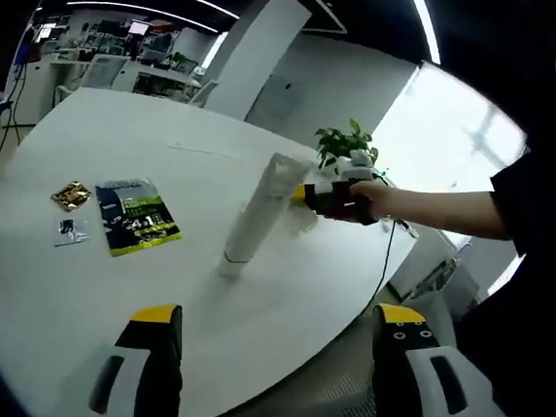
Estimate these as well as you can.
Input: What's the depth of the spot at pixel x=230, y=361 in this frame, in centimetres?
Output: 18.3 centimetres or so.
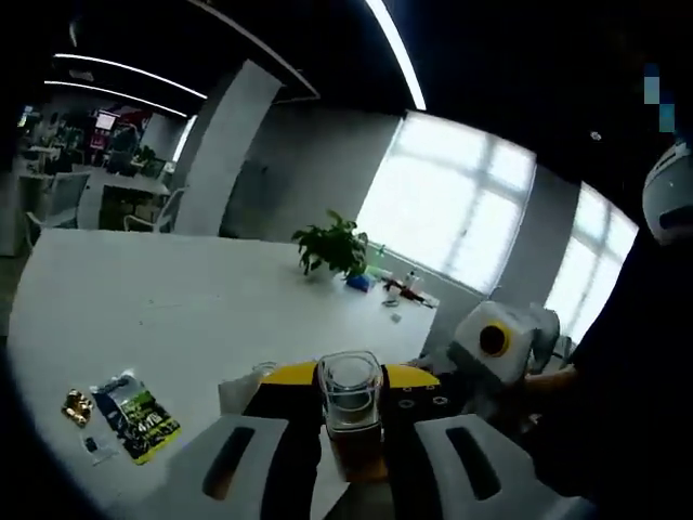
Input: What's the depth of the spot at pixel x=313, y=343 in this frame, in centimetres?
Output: 63.0 centimetres or so.
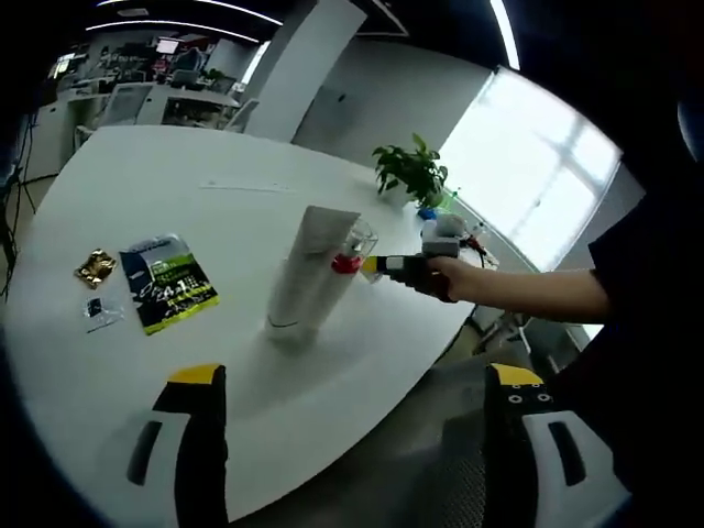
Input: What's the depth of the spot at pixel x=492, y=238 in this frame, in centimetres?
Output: 209.2 centimetres or so.
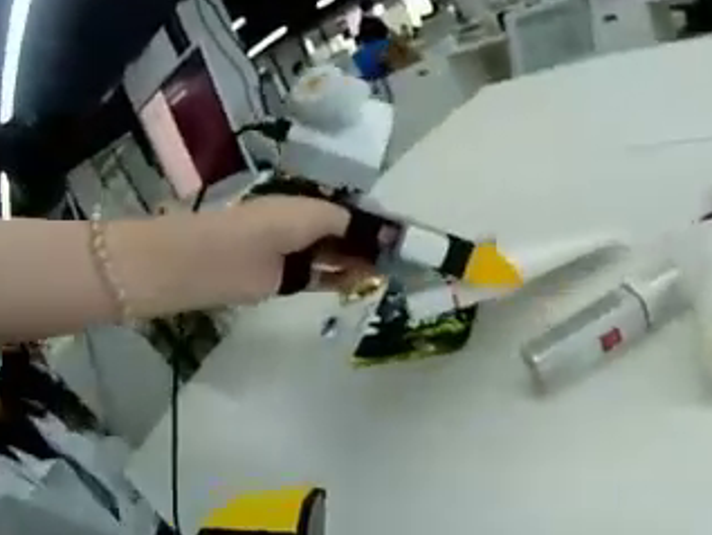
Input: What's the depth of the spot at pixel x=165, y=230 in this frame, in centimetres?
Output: 27.0 centimetres or so.
